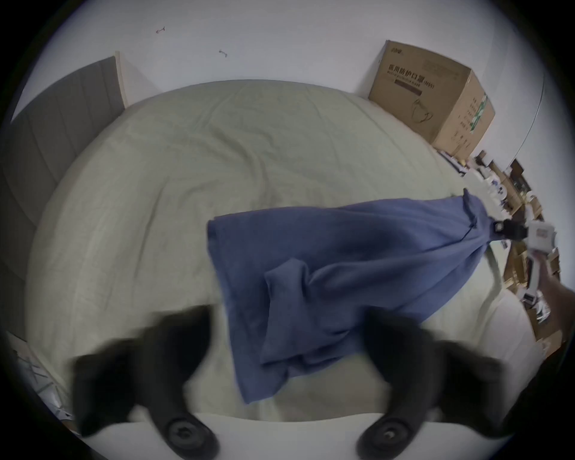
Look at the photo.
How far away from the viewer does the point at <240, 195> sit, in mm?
about 192mm

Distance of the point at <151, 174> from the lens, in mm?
about 195mm

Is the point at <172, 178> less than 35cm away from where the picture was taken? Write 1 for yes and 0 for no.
1

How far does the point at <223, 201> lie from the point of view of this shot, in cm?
about 18.3cm

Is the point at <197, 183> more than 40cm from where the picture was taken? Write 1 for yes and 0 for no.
0

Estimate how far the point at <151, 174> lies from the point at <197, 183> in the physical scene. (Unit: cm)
about 9.6cm

